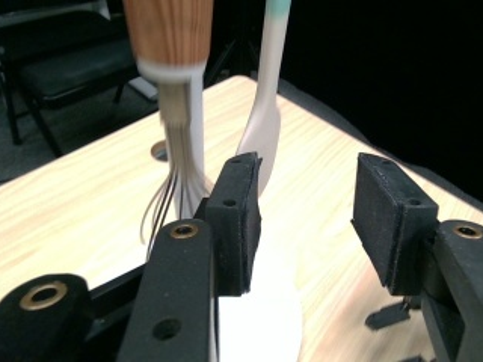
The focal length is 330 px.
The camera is 0.349 metres above the table.
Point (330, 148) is 0.000 metres above the table.
